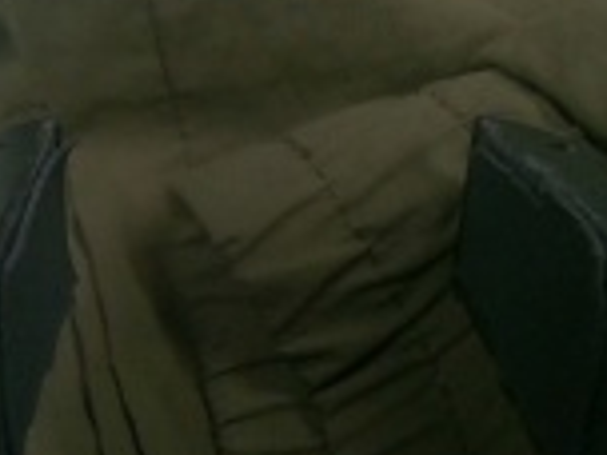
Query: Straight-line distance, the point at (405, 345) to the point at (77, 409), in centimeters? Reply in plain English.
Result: A string stretched from the point at (405, 345) to the point at (77, 409) would measure 4.1 cm.
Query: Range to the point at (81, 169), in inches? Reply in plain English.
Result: The distance from the camera to the point at (81, 169) is 4.8 in.
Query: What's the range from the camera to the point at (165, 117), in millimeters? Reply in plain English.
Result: The range from the camera to the point at (165, 117) is 128 mm.
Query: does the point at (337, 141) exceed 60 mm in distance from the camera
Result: Yes
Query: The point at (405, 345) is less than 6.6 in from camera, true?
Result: Yes
